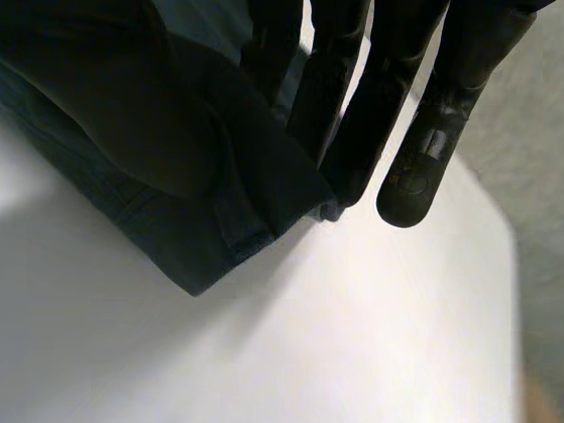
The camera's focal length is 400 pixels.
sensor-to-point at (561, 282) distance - 66.0 centimetres
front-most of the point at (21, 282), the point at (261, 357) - the point at (21, 282)
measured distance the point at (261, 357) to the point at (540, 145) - 57.9 centimetres
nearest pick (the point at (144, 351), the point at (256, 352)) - the point at (144, 351)
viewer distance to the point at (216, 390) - 18.3 centimetres
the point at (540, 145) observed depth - 59.1 centimetres
